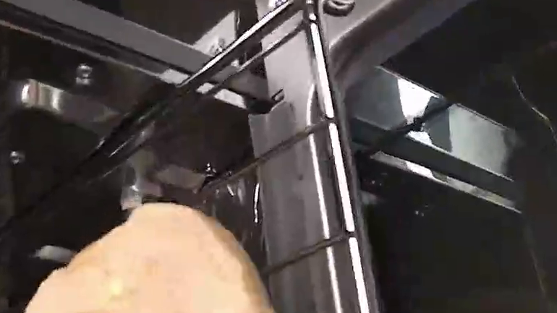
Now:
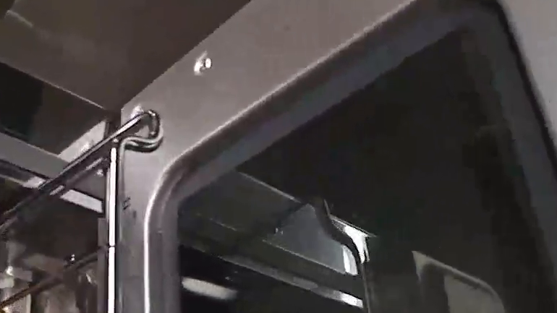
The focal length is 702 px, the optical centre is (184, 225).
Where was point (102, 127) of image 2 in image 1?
[231, 19]
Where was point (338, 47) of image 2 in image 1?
out of view
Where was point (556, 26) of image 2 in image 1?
out of view
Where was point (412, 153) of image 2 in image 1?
out of view
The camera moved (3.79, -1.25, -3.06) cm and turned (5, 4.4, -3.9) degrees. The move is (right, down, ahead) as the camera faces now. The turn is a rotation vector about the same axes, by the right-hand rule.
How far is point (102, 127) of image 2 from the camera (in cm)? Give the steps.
In image 1: (231, 19)
Lens distortion: small
Corrected for the turn = (231, 19) rotated by (-5, -4.4, 3.9) degrees = (188, 86)
Disparity in x = 188 - 102 = 86 px
Pixels from centre = 188 - 184 = 4 px
Depth = (focal length * move right - pixels from centre * move ahead) / disparity = (702 * 3.79 - 4 * (-3.06)) / 86 = (2660.58 - (-12.24)) / 86 = 2672.82 / 86 = 31.1 cm
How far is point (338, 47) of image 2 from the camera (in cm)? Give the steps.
In image 1: out of view, so can't triangulate
Depth ≈ 20.8 cm
